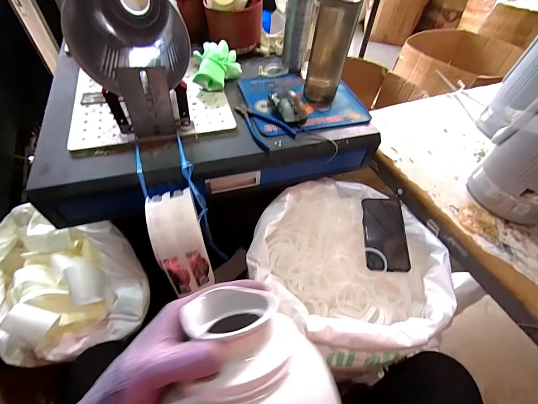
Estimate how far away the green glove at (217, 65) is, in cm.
61.9
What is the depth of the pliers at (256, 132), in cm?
55.2
